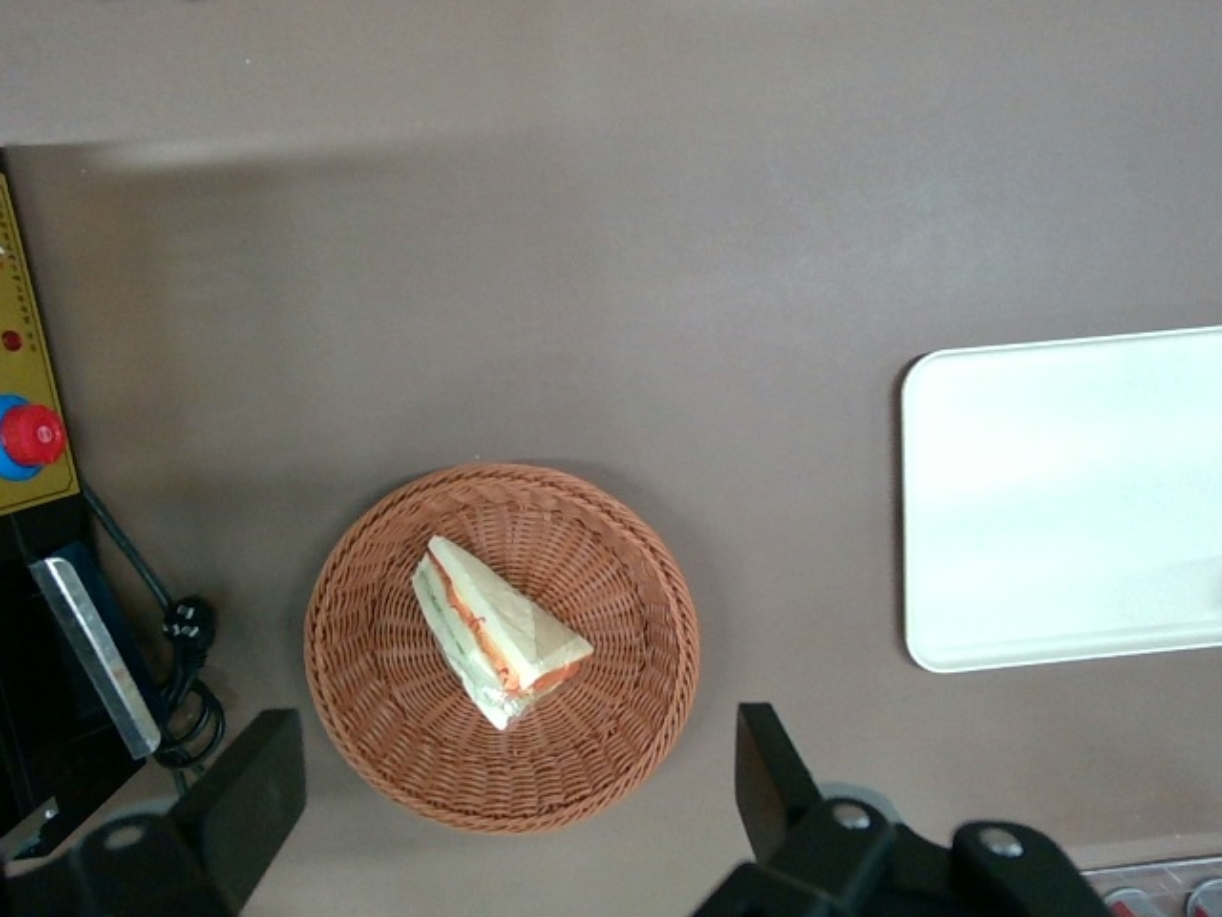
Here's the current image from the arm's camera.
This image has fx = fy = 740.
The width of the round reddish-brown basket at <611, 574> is 29.3 centimeters.
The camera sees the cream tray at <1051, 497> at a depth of 59.4 centimeters.
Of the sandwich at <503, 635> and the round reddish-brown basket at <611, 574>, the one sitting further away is the round reddish-brown basket.
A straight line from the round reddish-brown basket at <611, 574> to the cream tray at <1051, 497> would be 35.9 centimeters long.
